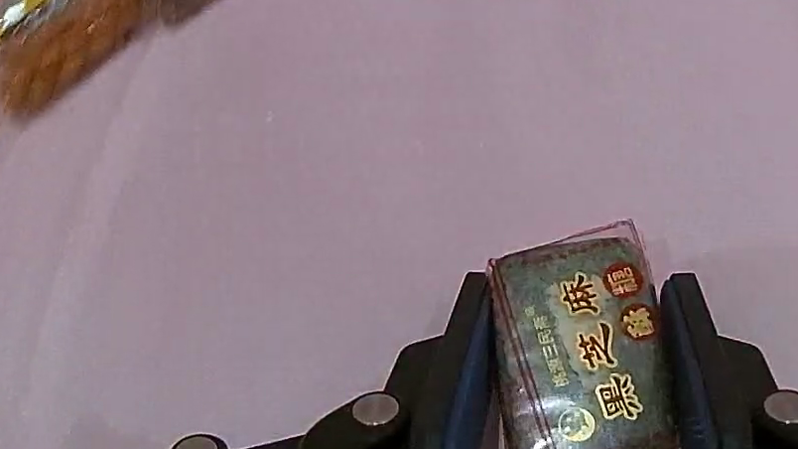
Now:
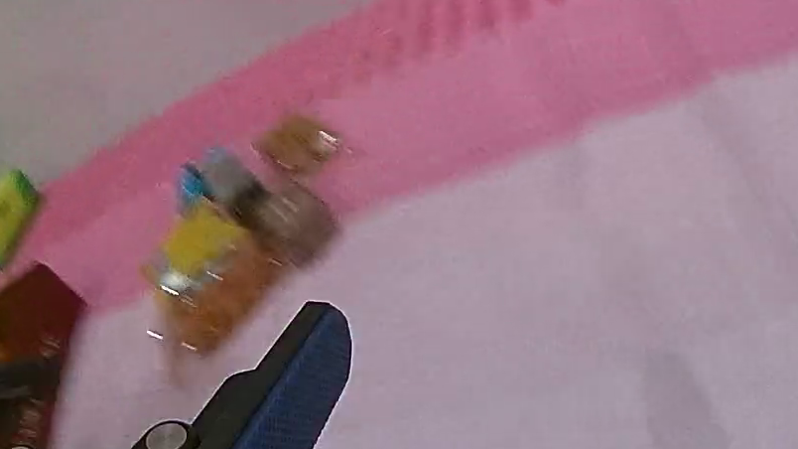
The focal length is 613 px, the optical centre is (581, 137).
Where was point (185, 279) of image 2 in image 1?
[24, 13]
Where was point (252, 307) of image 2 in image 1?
[91, 63]
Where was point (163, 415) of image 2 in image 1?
out of view
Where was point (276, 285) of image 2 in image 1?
[131, 40]
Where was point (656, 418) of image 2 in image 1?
hidden
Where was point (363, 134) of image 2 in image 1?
out of view
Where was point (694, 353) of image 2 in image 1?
hidden
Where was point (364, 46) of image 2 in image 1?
out of view
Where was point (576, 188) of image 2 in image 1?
[572, 7]
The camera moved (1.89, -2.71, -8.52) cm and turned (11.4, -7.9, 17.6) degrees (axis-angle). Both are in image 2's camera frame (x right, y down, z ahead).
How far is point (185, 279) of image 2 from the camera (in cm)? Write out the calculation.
In image 1: (24, 13)
Lens distortion: too large to triangulate
Depth ≈ 28.6 cm
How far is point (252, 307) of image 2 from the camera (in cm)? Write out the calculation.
In image 1: (91, 63)
Lens distortion: too large to triangulate
Depth ≈ 28.3 cm
